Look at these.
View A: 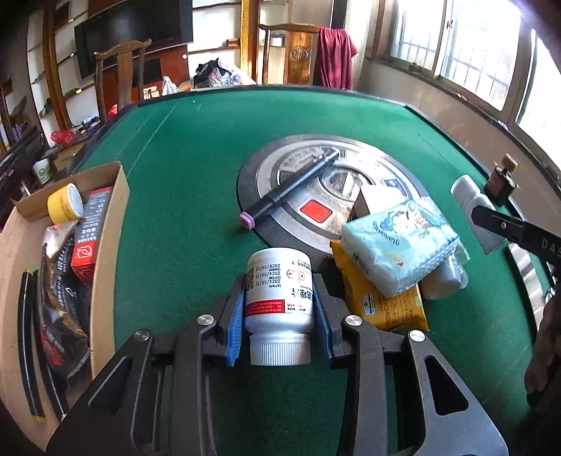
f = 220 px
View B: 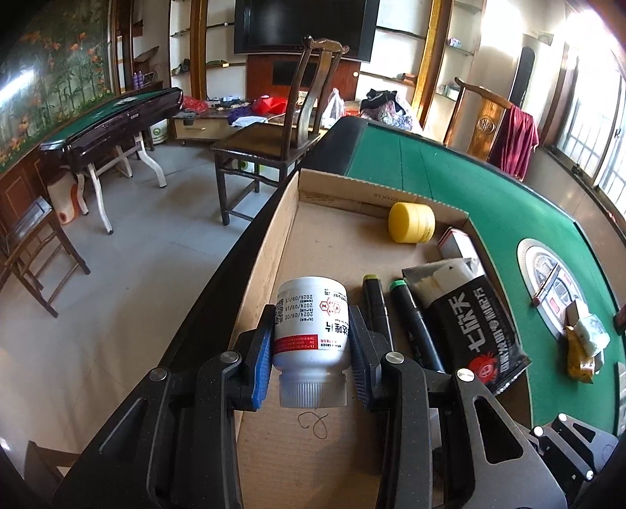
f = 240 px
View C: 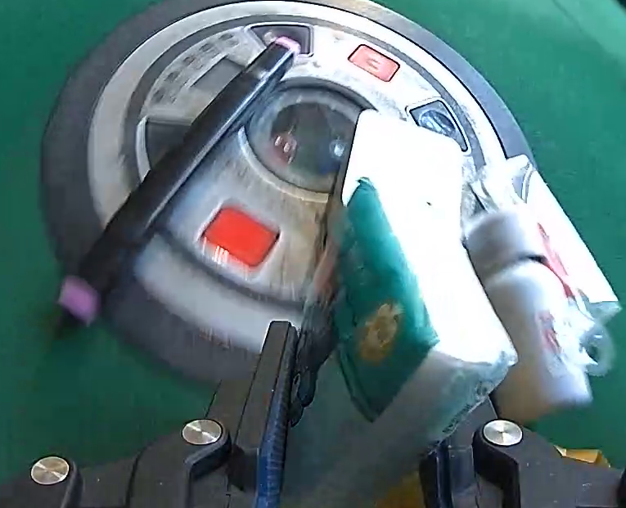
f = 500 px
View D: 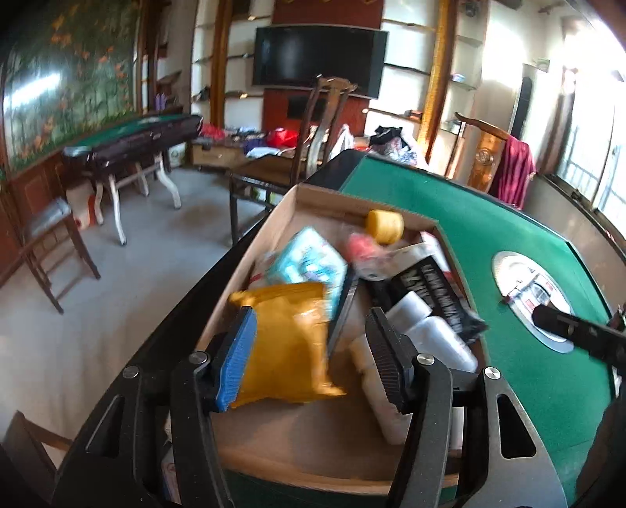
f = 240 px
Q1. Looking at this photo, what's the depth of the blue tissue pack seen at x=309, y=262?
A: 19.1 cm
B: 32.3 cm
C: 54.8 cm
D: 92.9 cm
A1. A: 19.1 cm

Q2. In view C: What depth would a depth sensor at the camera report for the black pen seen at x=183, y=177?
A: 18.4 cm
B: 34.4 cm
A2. A: 18.4 cm

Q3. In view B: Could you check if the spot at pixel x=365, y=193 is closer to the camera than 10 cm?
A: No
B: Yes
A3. A: No

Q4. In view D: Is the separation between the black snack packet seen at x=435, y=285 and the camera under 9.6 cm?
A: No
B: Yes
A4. A: No

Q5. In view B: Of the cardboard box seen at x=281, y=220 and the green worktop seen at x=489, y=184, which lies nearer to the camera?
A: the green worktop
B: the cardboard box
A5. B: the cardboard box

